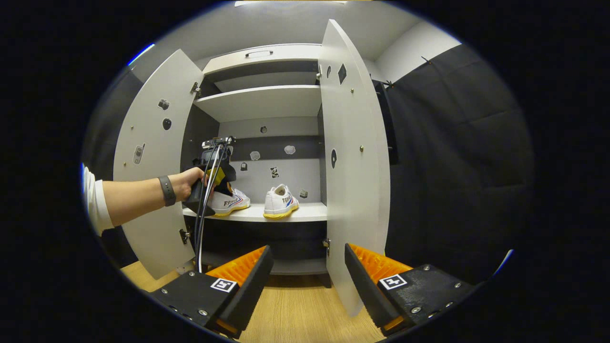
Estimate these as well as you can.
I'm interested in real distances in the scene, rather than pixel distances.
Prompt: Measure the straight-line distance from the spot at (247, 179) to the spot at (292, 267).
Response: 47.0 centimetres

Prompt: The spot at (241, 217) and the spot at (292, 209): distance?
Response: 15.5 centimetres

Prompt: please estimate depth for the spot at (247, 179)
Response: 66.8 centimetres

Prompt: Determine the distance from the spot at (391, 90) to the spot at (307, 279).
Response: 141.8 centimetres

